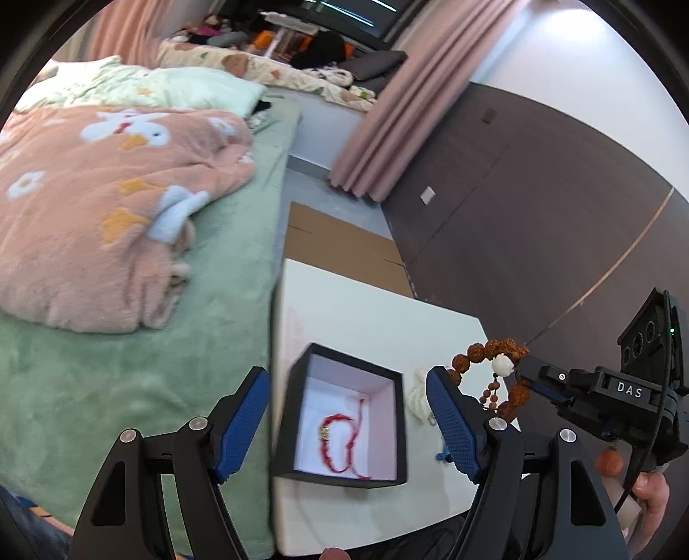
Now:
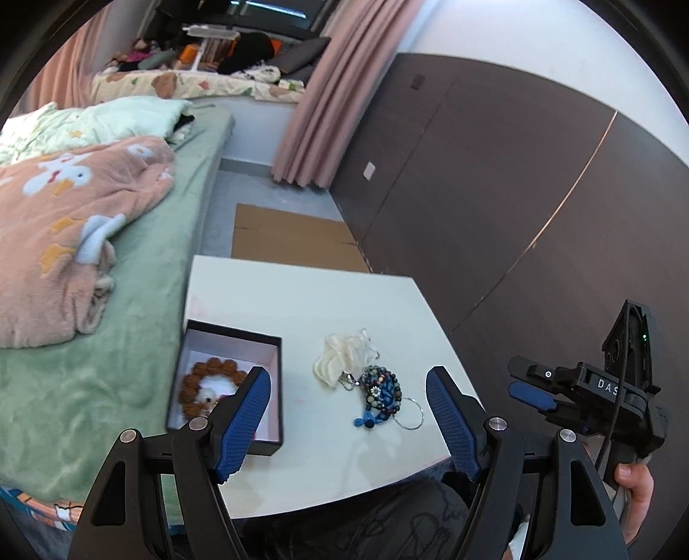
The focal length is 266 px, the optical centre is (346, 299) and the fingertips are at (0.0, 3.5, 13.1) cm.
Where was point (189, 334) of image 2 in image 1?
[311, 359]
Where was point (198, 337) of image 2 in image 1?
[320, 363]
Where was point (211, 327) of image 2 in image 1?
[333, 353]
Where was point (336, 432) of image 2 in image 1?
[425, 467]
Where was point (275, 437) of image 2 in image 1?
[393, 474]
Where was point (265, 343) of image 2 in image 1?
[382, 376]
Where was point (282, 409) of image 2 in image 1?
[404, 449]
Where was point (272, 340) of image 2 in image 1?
[389, 374]
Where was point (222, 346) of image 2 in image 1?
[340, 375]
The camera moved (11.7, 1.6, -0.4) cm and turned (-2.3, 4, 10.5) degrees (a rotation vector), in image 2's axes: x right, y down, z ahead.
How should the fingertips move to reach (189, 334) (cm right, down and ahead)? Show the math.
Same point in image 1: (311, 359)
Lens distortion: too large to triangulate
Depth by eye ≈ 24.1 cm
Right of the camera ≈ -16.4 cm
Down from the camera ≈ 3.6 cm
Offset = (right, down, depth) - fingertips = (-16.4, 3.6, 24.1) - (0.0, 3.5, 13.1) = (-16.4, 0.1, 11.0) cm
Between the fingers? no
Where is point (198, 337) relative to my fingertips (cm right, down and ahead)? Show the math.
Same point in image 1: (320, 363)
Lens distortion: too large to triangulate
Depth by eye ≈ 24.8 cm
Right of the camera ≈ -15.7 cm
Down from the camera ≈ 4.0 cm
Offset = (right, down, depth) - fingertips = (-15.7, 4.0, 24.8) - (0.0, 3.5, 13.1) = (-15.7, 0.5, 11.7) cm
Between the fingers? no
